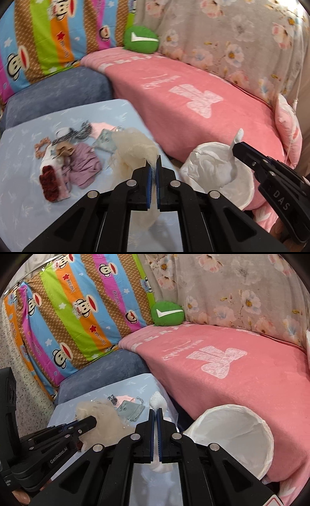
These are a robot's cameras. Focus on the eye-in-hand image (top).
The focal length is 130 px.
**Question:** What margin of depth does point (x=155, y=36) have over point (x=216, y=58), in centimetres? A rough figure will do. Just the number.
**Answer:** 22

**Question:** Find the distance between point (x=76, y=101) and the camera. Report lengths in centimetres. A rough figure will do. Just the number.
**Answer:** 59

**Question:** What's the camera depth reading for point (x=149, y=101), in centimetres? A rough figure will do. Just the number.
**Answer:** 54

